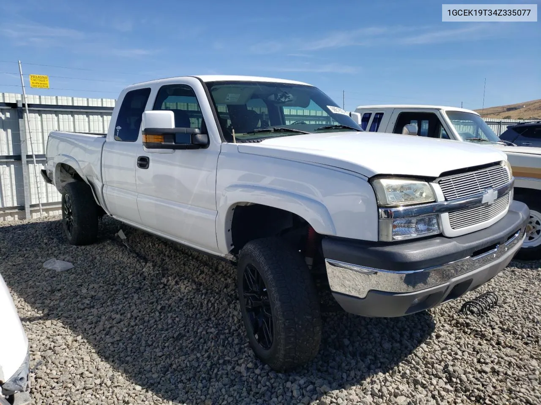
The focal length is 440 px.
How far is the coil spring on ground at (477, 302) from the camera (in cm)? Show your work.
Edges: (460, 313), (496, 294)
Real size ~ 35.3 cm
Size in the image = sqrt((496 - 460)**2 + (313 - 294)**2) = 41 px
Distance from the camera = focal length * real size / size in the image = 440 * 35.3 / 41 = 378.8 cm
